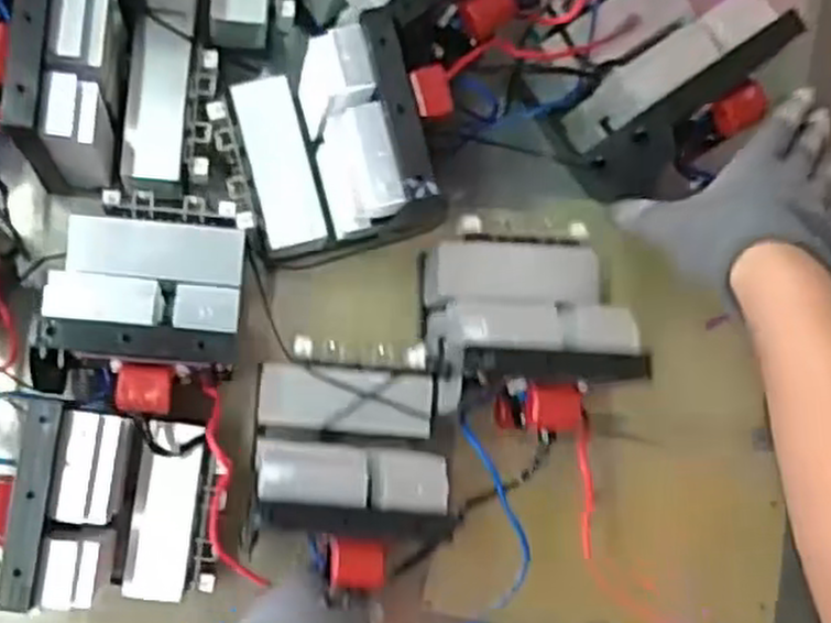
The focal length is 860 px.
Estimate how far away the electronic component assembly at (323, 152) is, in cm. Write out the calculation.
Edge pixels: (309, 38), (364, 243)
True size ≈ 12.3 cm
Size in the image = √((364 − 309)² + (243 − 38)²) = 212 px
Depth = focal length × true size ÷ size in the image = 860 × 12.3 ÷ 212 = 49.9 cm
